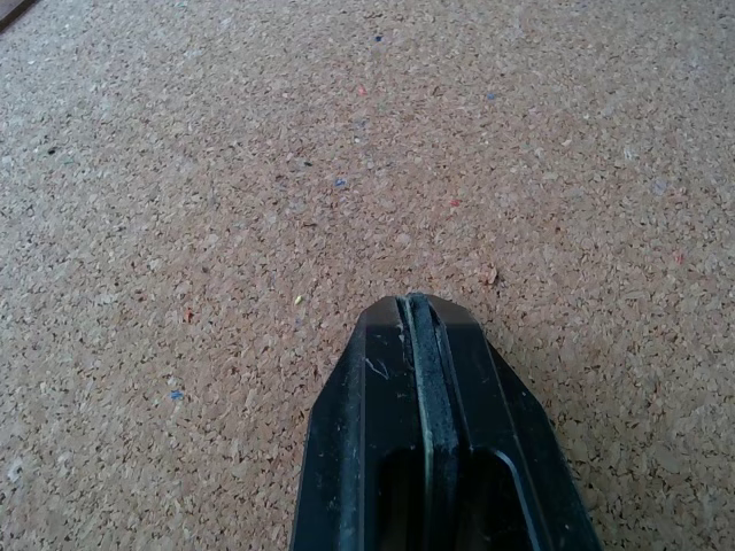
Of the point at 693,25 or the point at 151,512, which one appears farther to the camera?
the point at 693,25

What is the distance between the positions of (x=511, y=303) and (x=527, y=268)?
0.43 inches

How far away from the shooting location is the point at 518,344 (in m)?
0.104

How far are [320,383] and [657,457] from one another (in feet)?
0.236

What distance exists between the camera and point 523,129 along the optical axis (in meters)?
0.132

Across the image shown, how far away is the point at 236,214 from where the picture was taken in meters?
0.124

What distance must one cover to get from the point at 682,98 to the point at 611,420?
101 mm

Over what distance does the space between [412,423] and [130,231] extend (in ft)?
0.327

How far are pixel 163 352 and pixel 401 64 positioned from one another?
0.113 meters

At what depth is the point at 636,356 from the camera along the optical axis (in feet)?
0.331

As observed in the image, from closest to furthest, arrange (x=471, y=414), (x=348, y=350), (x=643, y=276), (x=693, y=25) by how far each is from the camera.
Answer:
1. (x=471, y=414)
2. (x=348, y=350)
3. (x=643, y=276)
4. (x=693, y=25)

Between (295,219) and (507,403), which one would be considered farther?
(295,219)

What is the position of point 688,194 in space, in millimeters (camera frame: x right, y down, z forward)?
(85, -22, 118)

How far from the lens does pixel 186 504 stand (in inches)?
3.67

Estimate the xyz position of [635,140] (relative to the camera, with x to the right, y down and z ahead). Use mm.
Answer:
(77, -39, 128)

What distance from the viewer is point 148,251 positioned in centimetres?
12.0

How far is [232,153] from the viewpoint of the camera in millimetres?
134

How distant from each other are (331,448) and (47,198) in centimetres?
12.0

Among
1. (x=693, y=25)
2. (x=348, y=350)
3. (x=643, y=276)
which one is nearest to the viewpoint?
(x=348, y=350)

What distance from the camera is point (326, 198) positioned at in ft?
0.410

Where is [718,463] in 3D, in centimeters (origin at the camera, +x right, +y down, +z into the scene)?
(7.1, 3.7, 9.0)

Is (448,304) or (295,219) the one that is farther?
(295,219)

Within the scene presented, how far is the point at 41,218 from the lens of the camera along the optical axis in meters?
0.127
